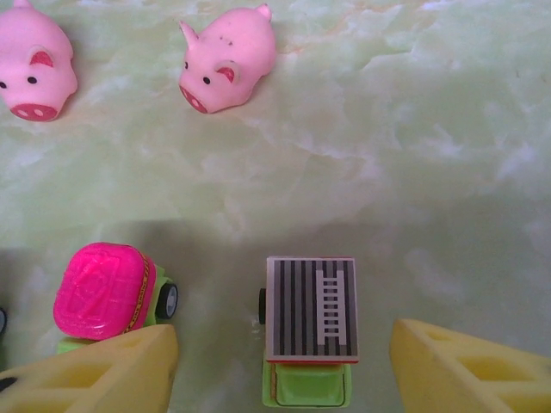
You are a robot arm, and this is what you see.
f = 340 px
depth of the spot at pixel (436, 109) ... 0.152 m
the pink-topped block @ (105, 287) depth from viewpoint ... 0.098 m
the spot at pixel (405, 161) camera range ... 0.145 m
depth reading for the spot at pixel (447, 325) ... 0.126 m
distance camera to the spot at pixel (344, 36) ... 0.164 m
